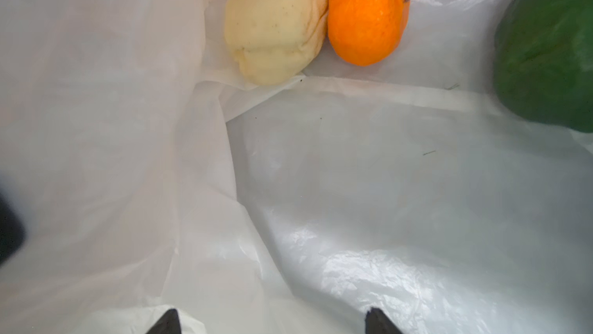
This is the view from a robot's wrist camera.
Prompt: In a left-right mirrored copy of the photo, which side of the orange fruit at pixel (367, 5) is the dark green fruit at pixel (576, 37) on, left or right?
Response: left

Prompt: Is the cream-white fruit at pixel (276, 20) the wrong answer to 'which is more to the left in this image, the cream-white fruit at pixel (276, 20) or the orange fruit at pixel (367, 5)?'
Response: no

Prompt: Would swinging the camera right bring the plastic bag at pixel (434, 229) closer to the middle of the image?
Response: yes

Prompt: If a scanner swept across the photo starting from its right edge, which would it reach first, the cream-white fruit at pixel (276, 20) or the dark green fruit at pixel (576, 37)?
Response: the dark green fruit

